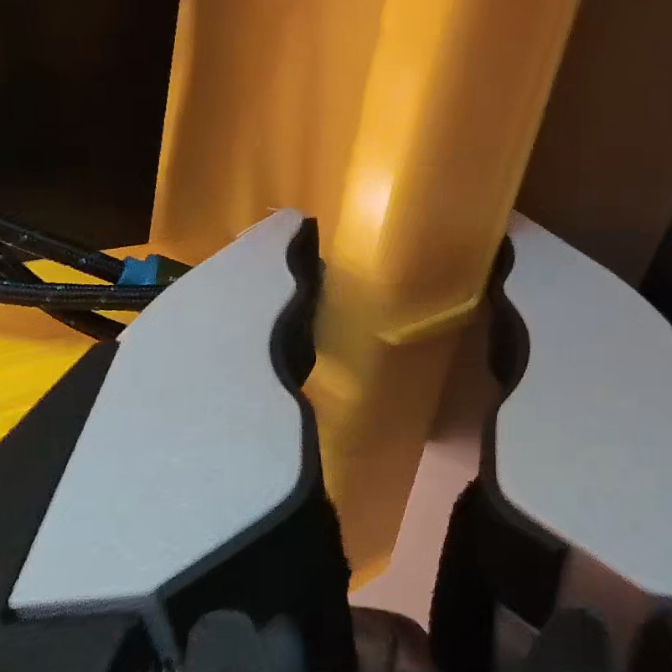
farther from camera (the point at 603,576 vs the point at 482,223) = The point at 482,223
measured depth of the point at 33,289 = 0.175 m
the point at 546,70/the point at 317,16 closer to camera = The point at 546,70
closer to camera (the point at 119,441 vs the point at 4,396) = The point at 119,441
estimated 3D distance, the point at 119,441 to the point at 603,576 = 0.054 m
